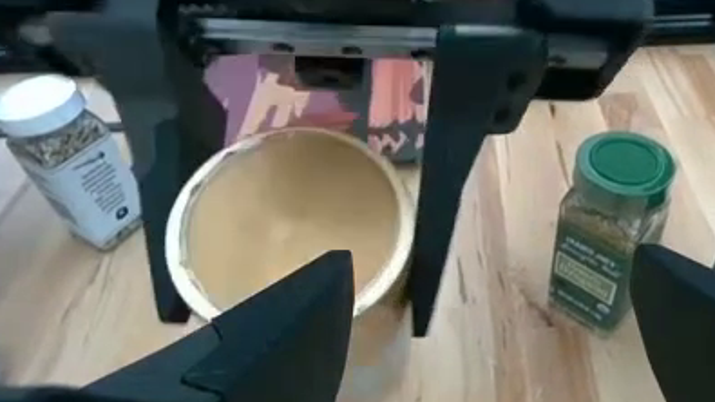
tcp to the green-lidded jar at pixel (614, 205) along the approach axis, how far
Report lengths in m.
0.144 m
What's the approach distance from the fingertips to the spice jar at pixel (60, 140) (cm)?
21.7 cm
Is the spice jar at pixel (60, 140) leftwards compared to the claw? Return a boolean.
true
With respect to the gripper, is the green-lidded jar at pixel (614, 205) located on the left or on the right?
right
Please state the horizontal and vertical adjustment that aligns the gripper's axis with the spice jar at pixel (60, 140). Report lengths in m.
left by 0.227 m; down by 0.037 m
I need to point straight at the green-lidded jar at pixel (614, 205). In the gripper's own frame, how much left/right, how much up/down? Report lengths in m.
right by 0.065 m; down by 0.046 m
